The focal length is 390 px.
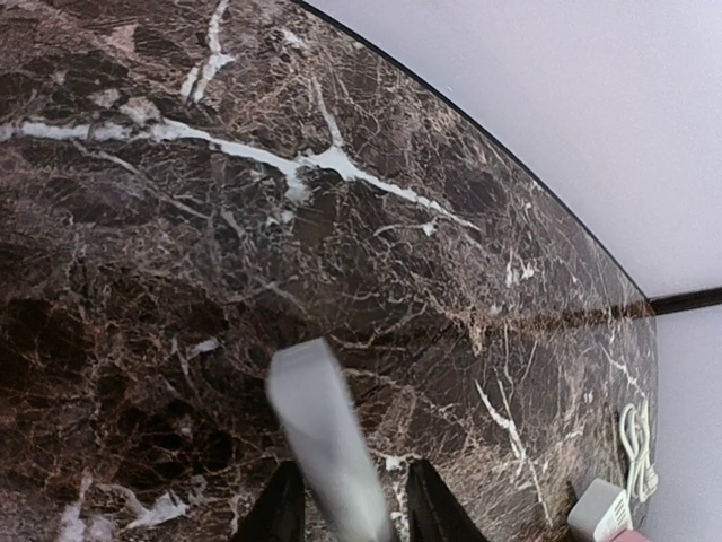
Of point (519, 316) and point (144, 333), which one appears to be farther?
point (519, 316)

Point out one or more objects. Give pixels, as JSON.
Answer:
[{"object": "small white plug", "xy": [316, 418]}]

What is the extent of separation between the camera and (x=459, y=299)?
0.20m

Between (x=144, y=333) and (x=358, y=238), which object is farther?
(x=358, y=238)

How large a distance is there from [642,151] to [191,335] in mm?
376

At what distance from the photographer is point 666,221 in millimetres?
369

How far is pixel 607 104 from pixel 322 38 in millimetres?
221

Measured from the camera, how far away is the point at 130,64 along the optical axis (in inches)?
4.41

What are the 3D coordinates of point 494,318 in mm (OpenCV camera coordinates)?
(83, 27, 213)

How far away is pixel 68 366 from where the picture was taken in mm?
88

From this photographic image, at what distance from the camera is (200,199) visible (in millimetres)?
123

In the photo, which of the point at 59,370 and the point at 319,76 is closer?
the point at 59,370

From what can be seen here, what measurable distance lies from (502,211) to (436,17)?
133mm

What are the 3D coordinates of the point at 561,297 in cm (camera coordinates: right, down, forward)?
(16.9, 2.0, 28.0)

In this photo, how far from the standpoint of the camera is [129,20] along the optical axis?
0.11 m

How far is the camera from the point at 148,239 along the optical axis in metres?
0.11

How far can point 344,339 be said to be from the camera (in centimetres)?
14.8

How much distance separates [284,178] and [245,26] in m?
0.08
